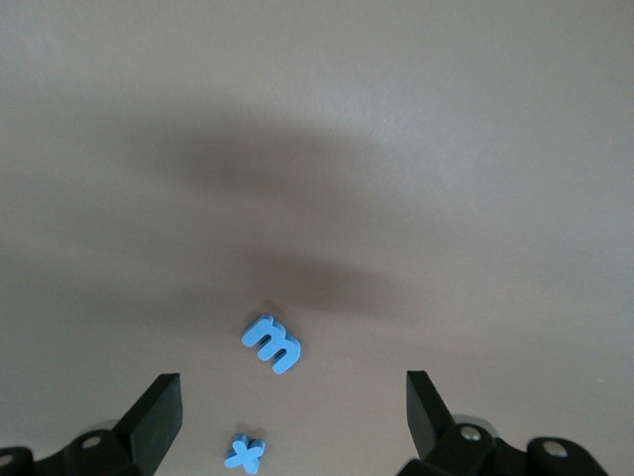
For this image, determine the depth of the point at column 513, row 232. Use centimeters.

23

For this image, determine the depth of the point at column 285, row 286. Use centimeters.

24

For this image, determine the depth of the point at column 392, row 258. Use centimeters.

24

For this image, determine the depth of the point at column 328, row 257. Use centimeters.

24

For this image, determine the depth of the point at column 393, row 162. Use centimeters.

22

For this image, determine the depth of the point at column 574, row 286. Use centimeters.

24

